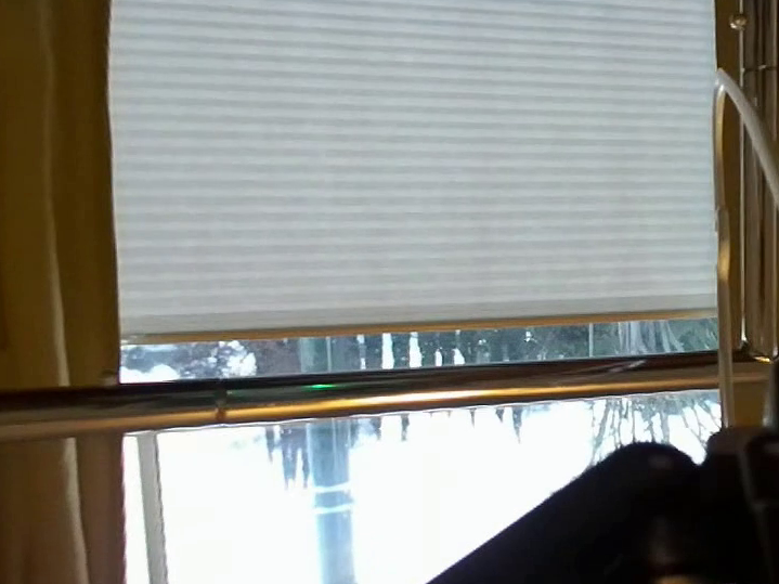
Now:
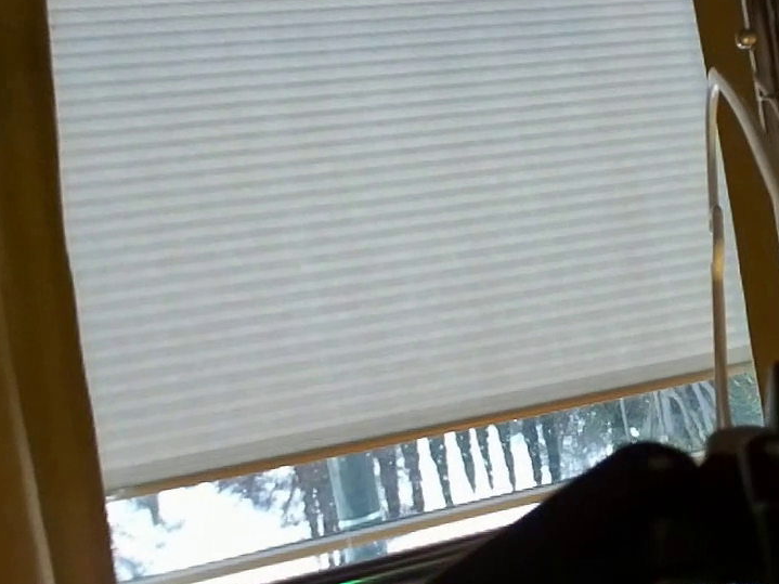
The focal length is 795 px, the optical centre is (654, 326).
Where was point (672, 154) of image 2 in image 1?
[672, 107]
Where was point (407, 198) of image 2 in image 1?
[425, 110]
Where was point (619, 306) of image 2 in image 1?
[605, 239]
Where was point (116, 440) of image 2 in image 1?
[134, 290]
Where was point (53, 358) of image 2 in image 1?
[89, 205]
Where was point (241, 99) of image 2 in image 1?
out of view
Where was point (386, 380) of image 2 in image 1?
[384, 274]
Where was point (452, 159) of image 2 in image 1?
[470, 80]
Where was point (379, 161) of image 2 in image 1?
[403, 72]
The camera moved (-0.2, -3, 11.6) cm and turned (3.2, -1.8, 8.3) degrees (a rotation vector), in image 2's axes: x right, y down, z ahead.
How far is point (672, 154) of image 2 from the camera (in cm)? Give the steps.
In image 1: (672, 107)
Lens distortion: small
With the camera's turn undone = (672, 107) rotated by (-3.2, 1.8, -8.3) degrees = (668, 152)
Shift in x = 668 - 672 = -4 px, too small to triangulate
Depth by eye ≈ 125.2 cm
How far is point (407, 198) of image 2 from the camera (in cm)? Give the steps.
In image 1: (425, 110)
Lens distortion: small
With the camera's turn undone = (425, 110) rotated by (-3.2, 1.8, -8.3) degrees = (429, 191)
Shift in x = 429 - 407 = 22 px
Pixels from centre = 429 - 654 = -225 px
Depth = (focal length × move right - pixels from centre × move ahead) / shift = (795 × (-0.2) - (-225) × 11.6) / 22 = (-159 - (-2610)) / 22 = 2451 / 22 = 111.4 cm
